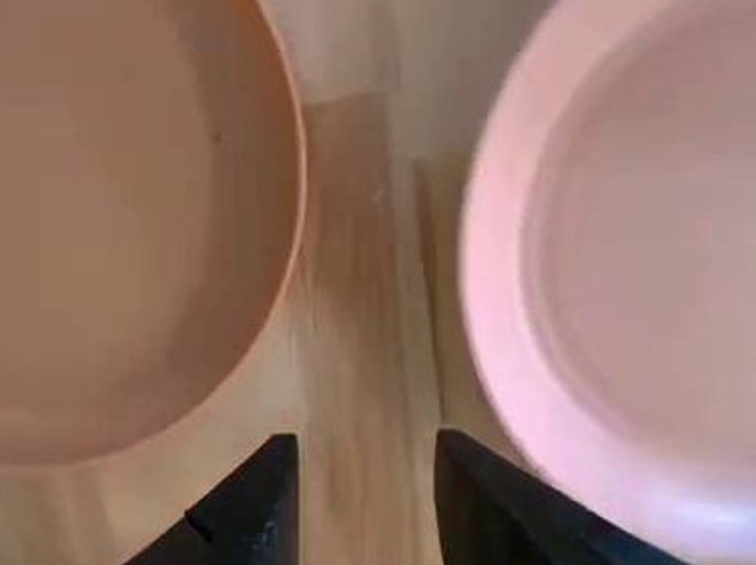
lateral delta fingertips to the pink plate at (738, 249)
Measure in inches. 4.8 to the right
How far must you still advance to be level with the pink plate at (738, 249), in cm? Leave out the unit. 10.1
